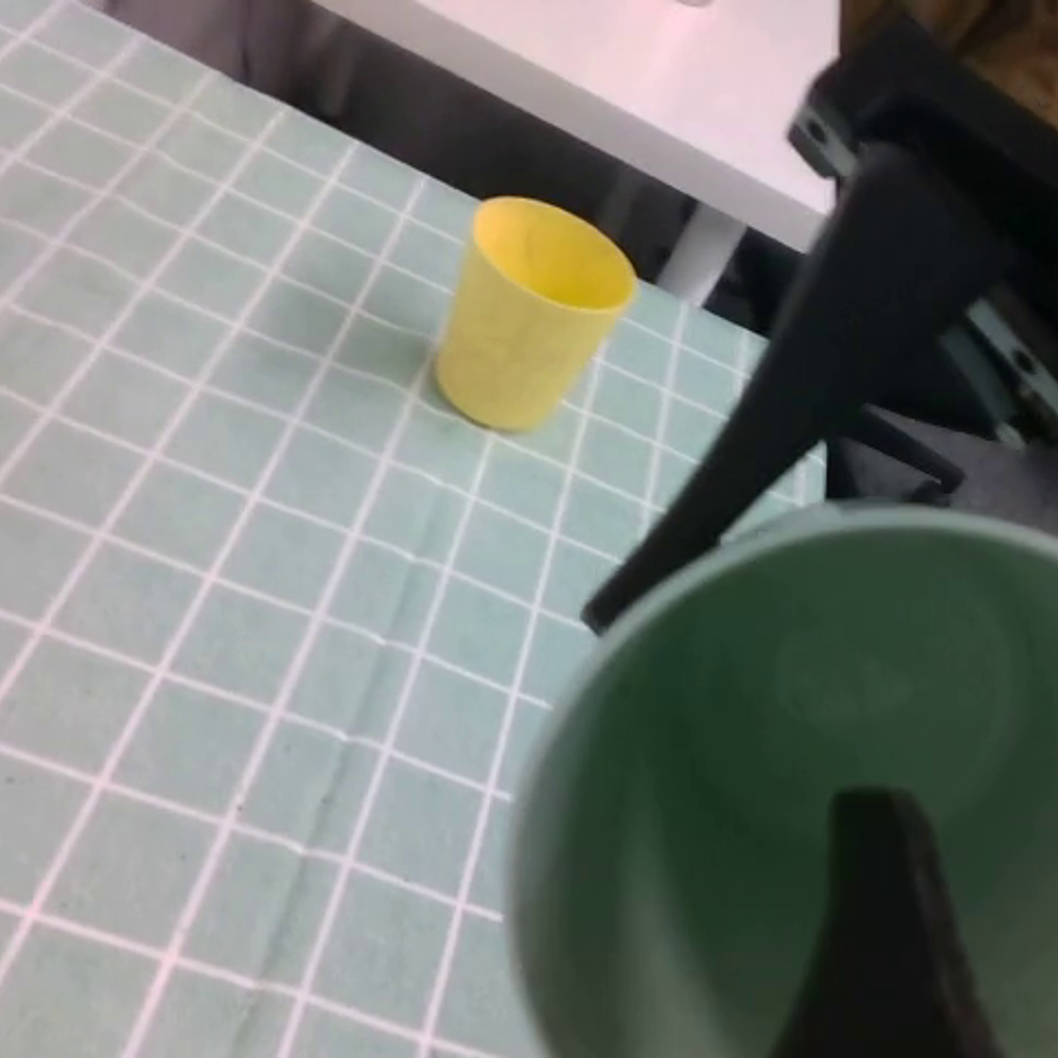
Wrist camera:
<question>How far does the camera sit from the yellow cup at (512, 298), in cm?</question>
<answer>Around 55.2 cm.</answer>
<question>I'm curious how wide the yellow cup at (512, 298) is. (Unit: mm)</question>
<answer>Around 65 mm across.</answer>
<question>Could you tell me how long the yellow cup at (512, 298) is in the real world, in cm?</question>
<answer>around 10.1 cm</answer>
